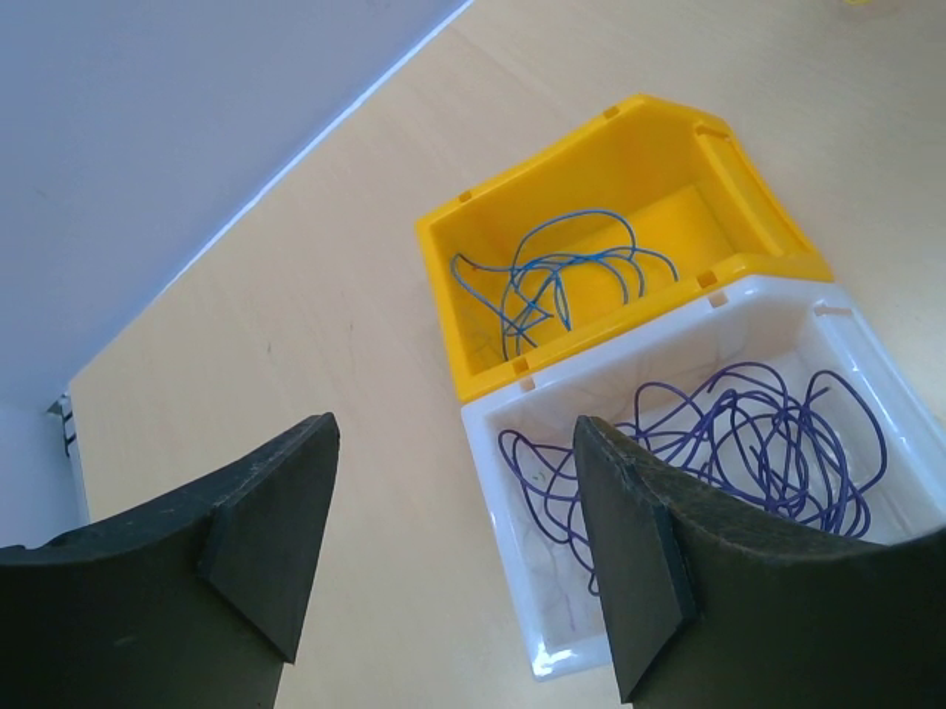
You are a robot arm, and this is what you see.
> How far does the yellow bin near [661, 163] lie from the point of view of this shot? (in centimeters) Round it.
About 33cm.
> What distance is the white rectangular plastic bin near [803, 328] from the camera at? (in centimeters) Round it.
About 26cm.
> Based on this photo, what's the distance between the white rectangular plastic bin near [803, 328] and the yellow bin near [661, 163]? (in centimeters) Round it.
About 13cm.
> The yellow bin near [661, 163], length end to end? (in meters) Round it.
About 0.18m.
